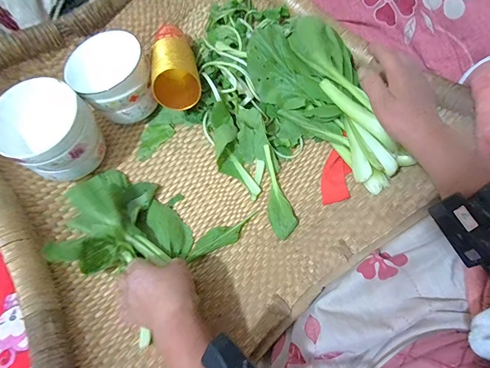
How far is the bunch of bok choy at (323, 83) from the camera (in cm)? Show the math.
Edge pixels: (274, 24), (376, 194)
Physical size ~ 30.5 cm
Size in pixels = sqrt((376 - 274)**2 + (194 - 24)**2) = 198 px
Focal length ~ 320 px
Distance = focal length * physical size / size in pixels = 320 * 30.5 / 198 = 49.3 cm
